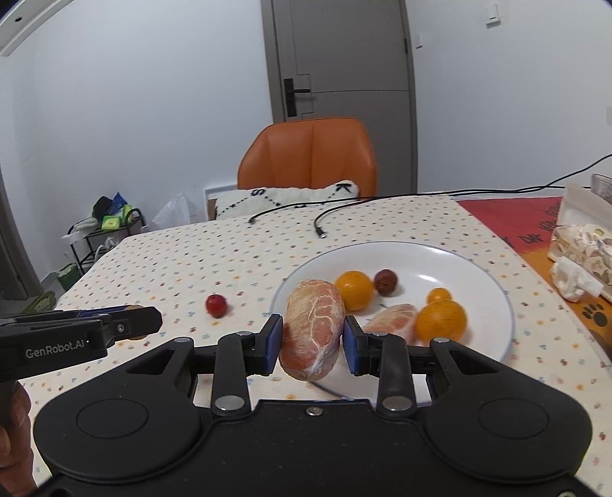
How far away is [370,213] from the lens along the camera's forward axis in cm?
51.0

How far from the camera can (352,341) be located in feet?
0.353

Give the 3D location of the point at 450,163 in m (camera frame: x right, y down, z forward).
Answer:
(0.707, -0.462, 1.322)

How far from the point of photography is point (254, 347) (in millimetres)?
97

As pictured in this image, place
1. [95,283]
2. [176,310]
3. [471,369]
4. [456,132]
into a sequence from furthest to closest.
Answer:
[456,132]
[95,283]
[176,310]
[471,369]

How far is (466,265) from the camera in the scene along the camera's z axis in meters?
0.265

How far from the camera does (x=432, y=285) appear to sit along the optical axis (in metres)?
0.283

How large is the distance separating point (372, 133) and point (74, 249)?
227.6cm

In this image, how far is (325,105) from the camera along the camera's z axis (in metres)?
1.550

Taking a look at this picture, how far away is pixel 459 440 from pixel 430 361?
0.144ft

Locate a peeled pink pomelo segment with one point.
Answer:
(313, 331)

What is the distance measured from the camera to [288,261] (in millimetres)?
384

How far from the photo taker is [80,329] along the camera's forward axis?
0.096m

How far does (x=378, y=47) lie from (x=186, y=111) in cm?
124.0

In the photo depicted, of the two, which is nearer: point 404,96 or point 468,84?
point 468,84

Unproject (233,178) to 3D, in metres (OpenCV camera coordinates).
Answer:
(-0.513, -0.466, 1.719)

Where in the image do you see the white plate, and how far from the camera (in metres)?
(493, 294), 0.223 metres

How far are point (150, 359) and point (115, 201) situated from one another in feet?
6.645

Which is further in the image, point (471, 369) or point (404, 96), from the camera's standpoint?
point (404, 96)
